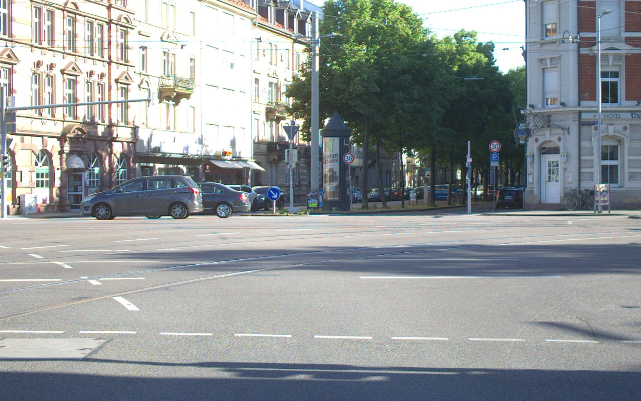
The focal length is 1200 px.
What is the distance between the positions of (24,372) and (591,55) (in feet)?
170

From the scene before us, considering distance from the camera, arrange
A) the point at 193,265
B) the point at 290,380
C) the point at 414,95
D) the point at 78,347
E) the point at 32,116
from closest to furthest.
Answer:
1. the point at 290,380
2. the point at 78,347
3. the point at 193,265
4. the point at 32,116
5. the point at 414,95

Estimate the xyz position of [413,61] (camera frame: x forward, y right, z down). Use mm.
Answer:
(67701, 5257, -7765)

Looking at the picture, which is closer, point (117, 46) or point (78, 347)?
point (78, 347)

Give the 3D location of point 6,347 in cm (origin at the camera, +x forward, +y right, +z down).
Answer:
(995, -260, 120)

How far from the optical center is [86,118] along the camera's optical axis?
68.9 m

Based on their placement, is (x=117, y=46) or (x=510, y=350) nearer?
(x=510, y=350)

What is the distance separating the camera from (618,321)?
12.5 meters

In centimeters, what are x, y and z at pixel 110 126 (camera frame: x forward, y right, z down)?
(7220, -1263, -443)

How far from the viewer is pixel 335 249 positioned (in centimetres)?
2300

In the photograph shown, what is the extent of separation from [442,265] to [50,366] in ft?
36.3

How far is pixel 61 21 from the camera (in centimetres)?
6686

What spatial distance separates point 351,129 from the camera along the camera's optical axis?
65.0 meters

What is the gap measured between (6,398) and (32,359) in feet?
4.99

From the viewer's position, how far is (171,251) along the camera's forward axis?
22217 millimetres

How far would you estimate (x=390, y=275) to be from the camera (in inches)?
689

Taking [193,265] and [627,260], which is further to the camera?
[627,260]

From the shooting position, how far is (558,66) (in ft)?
194

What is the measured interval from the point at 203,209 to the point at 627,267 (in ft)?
88.0

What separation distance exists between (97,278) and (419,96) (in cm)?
5327

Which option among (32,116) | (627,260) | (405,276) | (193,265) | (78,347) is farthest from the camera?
(32,116)

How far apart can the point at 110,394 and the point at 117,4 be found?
6702 cm

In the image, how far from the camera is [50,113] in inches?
2583
